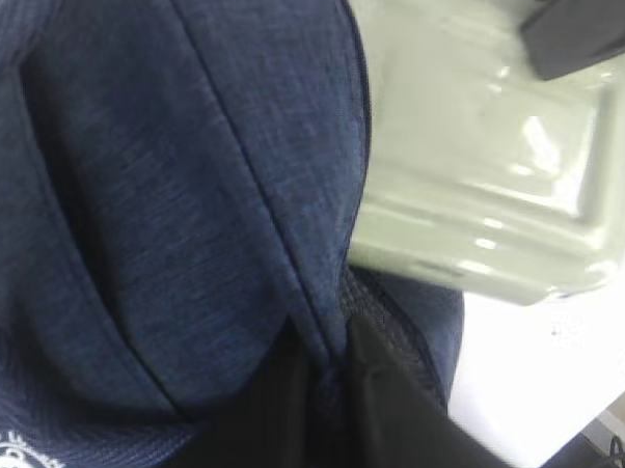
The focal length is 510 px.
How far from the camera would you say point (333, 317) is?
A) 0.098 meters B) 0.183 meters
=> A) 0.098 meters
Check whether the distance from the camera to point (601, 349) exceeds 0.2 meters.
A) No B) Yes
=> B) Yes
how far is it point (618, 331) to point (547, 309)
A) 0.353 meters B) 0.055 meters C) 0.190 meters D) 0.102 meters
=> B) 0.055 meters
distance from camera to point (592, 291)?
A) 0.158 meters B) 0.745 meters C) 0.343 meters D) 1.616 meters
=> C) 0.343 meters
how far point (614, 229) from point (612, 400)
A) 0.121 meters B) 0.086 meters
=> A) 0.121 meters
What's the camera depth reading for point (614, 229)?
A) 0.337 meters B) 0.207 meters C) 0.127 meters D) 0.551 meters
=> A) 0.337 meters
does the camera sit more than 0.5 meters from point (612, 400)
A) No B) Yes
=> A) No
